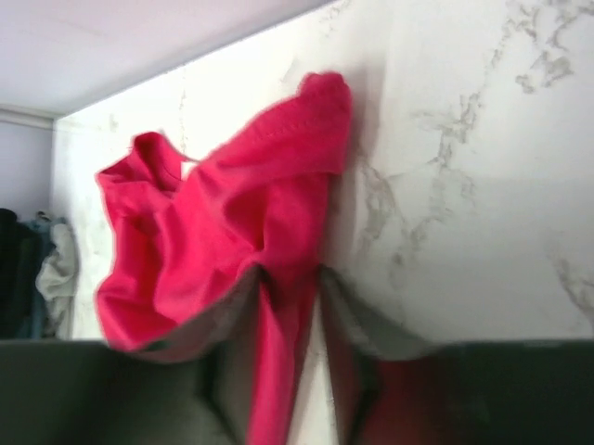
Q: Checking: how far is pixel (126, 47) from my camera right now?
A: about 25.2 cm
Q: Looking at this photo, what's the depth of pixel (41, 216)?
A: about 54.1 cm
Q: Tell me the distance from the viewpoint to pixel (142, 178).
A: about 26.2 cm
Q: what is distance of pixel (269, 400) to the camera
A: about 15.1 cm
